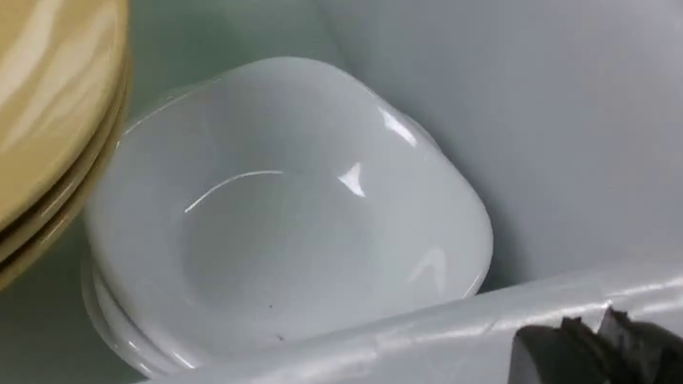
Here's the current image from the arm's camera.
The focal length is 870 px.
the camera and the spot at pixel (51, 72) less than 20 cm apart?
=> No
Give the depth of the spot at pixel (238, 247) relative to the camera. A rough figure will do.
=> 31 cm
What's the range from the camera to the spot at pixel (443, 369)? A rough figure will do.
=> 17 cm
